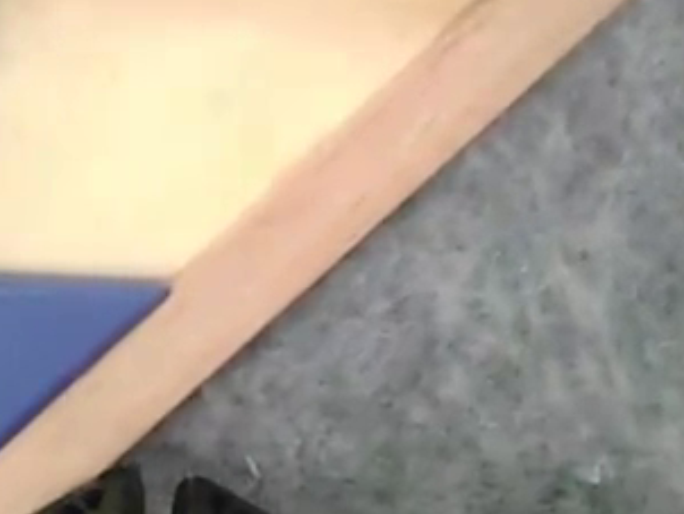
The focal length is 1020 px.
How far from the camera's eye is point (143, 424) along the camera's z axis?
0.11m

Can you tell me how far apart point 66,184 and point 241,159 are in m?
0.02

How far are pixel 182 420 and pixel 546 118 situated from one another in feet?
0.19

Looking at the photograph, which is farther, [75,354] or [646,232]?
[646,232]

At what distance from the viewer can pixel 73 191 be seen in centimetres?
11.4

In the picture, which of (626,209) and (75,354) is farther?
(626,209)

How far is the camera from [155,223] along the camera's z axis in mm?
117

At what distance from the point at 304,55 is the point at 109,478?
0.05 m

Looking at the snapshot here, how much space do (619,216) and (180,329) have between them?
0.06 meters

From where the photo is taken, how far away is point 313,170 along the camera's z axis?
4.69 inches

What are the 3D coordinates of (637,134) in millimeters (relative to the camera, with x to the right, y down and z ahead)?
(35, -15, 131)

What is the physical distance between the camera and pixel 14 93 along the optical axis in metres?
0.11

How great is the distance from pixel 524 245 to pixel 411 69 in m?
0.03

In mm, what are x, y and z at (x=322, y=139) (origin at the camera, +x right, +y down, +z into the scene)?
(-2, -14, 120)

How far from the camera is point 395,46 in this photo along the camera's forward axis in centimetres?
12.2

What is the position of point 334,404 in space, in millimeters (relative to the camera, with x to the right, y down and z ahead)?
(-1, 18, 125)

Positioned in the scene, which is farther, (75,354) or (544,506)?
(544,506)

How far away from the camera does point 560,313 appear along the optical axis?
0.428 ft

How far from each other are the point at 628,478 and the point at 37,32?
9.1cm

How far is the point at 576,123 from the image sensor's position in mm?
129

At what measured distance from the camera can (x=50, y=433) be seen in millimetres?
112
